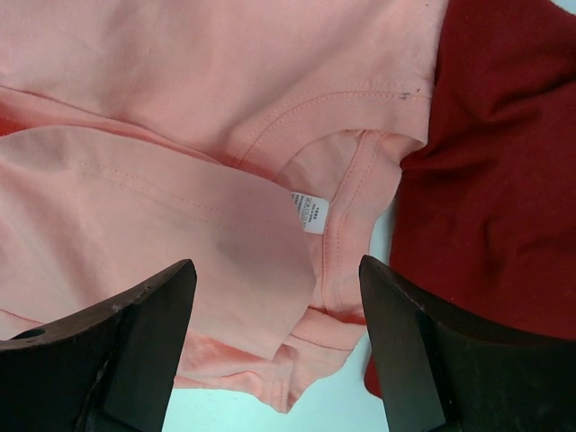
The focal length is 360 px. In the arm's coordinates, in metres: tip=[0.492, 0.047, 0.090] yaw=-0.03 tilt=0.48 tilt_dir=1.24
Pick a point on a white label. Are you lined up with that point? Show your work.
White label: at (312, 207)
Going straight down, the gripper lands at: (269, 229)
Offset right in the picture: about 0.026 m
Offset up in the picture: about 0.003 m
Picture right, in the arm's axes = (cos(yaw), sin(yaw)) = (cos(-0.03), sin(-0.03)) = (1.000, -0.030)
Picture up, in the arm's axes = (-sin(yaw), cos(yaw)) = (0.030, 1.000)
Move = offset right * picture right + offset up * picture up = 0.026 * (1.000, -0.030) + 0.003 * (0.030, 1.000) = (0.026, 0.002) m
Goal = tip + move = (0.492, 0.047) + (0.026, 0.002) = (0.518, 0.049) m
Length of the move = sqrt(0.026^2 + 0.002^2) = 0.026 m
Lined up (within 0.02 m)? 0.026 >= 0.02, so no
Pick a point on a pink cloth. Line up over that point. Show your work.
Pink cloth: at (175, 119)
Going straight down, the gripper lands at: (269, 229)
Offset right in the picture: about -0.042 m
Offset up in the picture: about 0.054 m
Picture right, in the arm's axes = (cos(yaw), sin(yaw)) = (cos(-0.03), sin(-0.03)) = (1.000, -0.030)
Picture up, in the arm's axes = (-sin(yaw), cos(yaw)) = (0.030, 1.000)
Move = offset right * picture right + offset up * picture up = -0.042 * (1.000, -0.030) + 0.054 * (0.030, 1.000) = (-0.040, 0.055) m
Goal = tip + move = (0.492, 0.047) + (-0.040, 0.055) = (0.452, 0.102) m
Length of the move = sqrt((-0.040)^2 + 0.055^2) = 0.068 m
Already lined up (within 0.02 m)? 0.068 >= 0.02, so no
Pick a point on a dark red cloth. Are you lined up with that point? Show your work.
Dark red cloth: at (484, 236)
Going straight down, the gripper lands at: (269, 229)
Offset right in the picture: about 0.121 m
Offset up in the picture: about -0.013 m
Picture right, in the arm's axes = (cos(yaw), sin(yaw)) = (cos(-0.03), sin(-0.03)) = (1.000, -0.030)
Picture up, in the arm's axes = (-sin(yaw), cos(yaw)) = (0.030, 1.000)
Move = offset right * picture right + offset up * picture up = 0.121 * (1.000, -0.030) + (-0.013) * (0.030, 1.000) = (0.121, -0.017) m
Goal = tip + move = (0.492, 0.047) + (0.121, -0.017) = (0.613, 0.030) m
Length of the move = sqrt(0.121^2 + (-0.017)^2) = 0.122 m
Lined up (within 0.02 m)? 0.122 >= 0.02, so no
